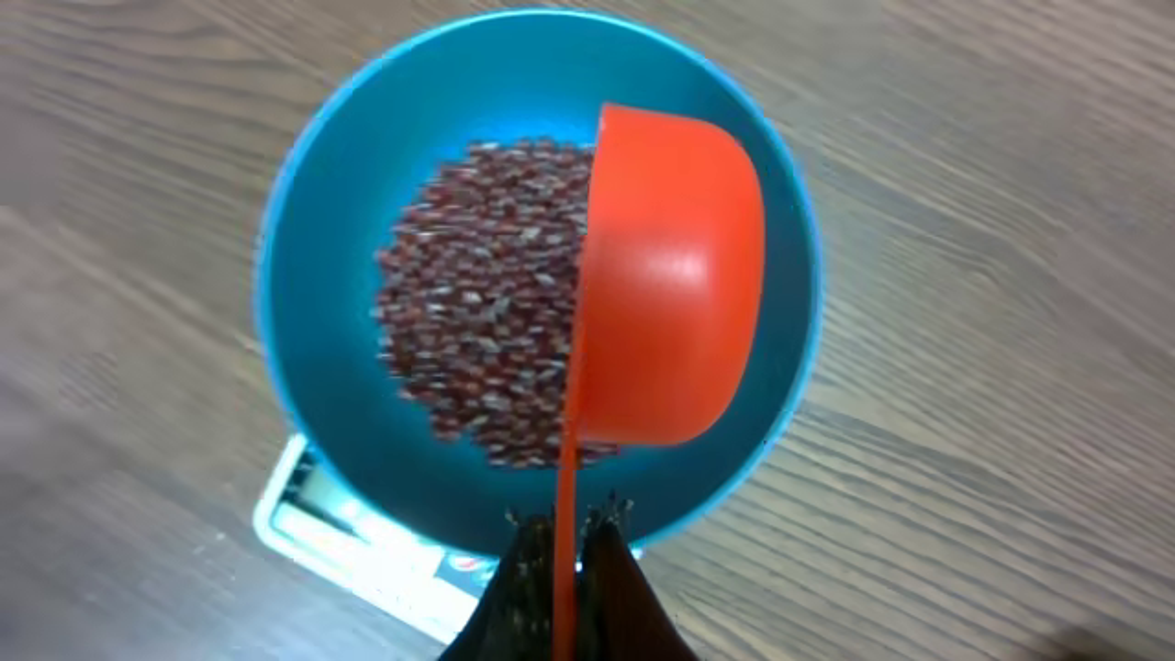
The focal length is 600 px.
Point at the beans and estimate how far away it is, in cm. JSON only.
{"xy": [476, 292], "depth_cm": 21.9}
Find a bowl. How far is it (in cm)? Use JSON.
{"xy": [294, 239], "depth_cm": 18.4}
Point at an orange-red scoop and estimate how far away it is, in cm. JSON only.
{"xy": [671, 276], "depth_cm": 10.6}
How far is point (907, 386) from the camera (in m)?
0.276
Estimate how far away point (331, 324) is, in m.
0.202
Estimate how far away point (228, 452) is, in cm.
27.1
